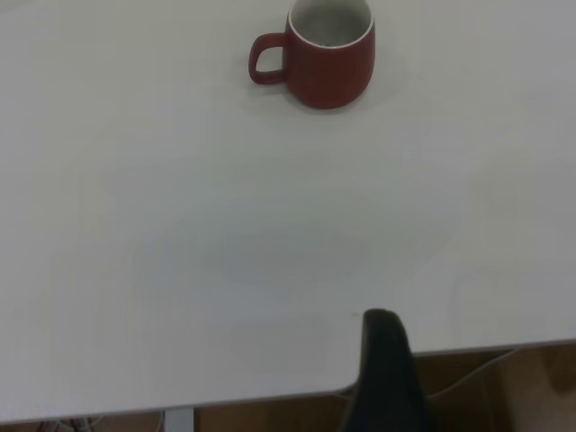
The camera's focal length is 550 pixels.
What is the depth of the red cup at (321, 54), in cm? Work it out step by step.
Actual span ≈ 11.8 cm
Opposite edges: (250, 54), (374, 54)
Span in pixels = 374 - 250 = 124 px
Distance from the camera = focal length × actual span / span in pixels = 550 × 11.8 / 124 = 52.3 cm
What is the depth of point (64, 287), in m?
0.484
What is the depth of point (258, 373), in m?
0.453
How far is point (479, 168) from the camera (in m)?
0.530
